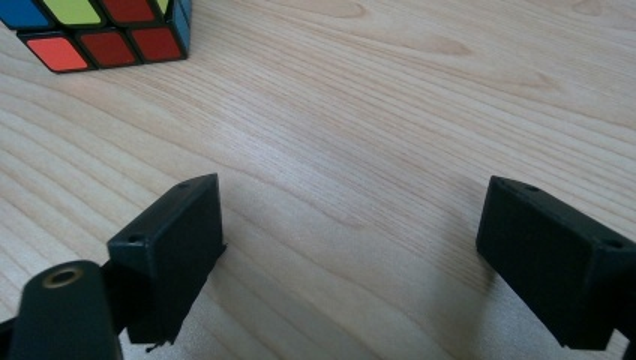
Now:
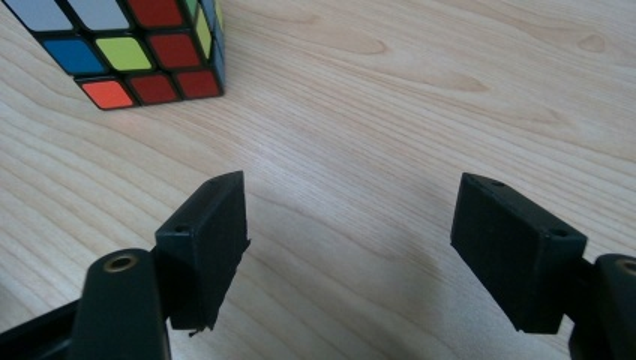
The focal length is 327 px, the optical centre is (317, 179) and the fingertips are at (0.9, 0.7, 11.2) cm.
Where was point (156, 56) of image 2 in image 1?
[104, 8]
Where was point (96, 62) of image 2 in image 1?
[39, 14]
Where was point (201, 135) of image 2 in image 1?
[160, 99]
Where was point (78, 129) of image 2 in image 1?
[28, 93]
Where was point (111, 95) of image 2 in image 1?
[62, 55]
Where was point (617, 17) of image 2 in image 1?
out of view
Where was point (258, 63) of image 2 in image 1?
[227, 27]
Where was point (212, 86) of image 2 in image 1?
[173, 47]
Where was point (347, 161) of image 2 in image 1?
[314, 124]
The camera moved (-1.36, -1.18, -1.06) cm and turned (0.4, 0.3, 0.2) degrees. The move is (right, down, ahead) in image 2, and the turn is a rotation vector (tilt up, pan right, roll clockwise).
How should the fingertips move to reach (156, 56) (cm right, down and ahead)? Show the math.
Match in image 1: (104, 8)
Lens distortion: small
Corrected for the turn = (104, 8) rotated by (-0.4, -0.3, -0.2) degrees = (102, 11)
Shift in x = 102 - 156 = -54 px
Pixels from centre = 102 - 317 = -215 px
Depth = (focal length · move right - pixels from centre · move ahead) / shift = (327 · (-1.36) - (-215) · (-1.06)) / (-54) = (-444.72 - 227.9) / (-54) = -672.62 / (-54) = 12.5 cm
Right of the camera = (x - centre x) · depth / focal length = (156 - 317) · 12.5 / 327 = -6.2 cm
Down from the camera = (y - centre y) · depth / focal length = (56 - 179) · 12.5 / 327 = -4.7 cm
Offset = (right, down, depth) - fingertips = (-6.2, -4.7, 12.5) - (0.9, 0.7, 11.2) = (-7.1, -5.4, 1.3) cm
Is that point where the fingertips would close? no
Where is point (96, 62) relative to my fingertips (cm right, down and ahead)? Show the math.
Match in image 1: (39, 14)
Lens distortion: small
Corrected for the turn = (39, 14) rotated by (-0.4, -0.3, -0.2) degrees = (36, 17)
Shift in x = 36 - 96 = -60 px
Pixels from centre = 36 - 317 = -281 px
Depth = (focal length · move right - pixels from centre · move ahead) / shift = (327 · (-1.36) - (-281) · (-1.06)) / (-60) = (-444.72 - 297.86) / (-60) = -742.58 / (-60) = 12.4 cm
Right of the camera = (x - centre x) · depth / focal length = (96 - 317) · 12.4 / 327 = -8.4 cm
Down from the camera = (y - centre y) · depth / focal length = (62 - 179) · 12.4 / 327 = -4.4 cm
Offset = (right, down, depth) - fingertips = (-8.4, -4.4, 12.4) - (0.9, 0.7, 11.2) = (-9.3, -5.1, 1.2) cm
Is that point where the fingertips would close? no
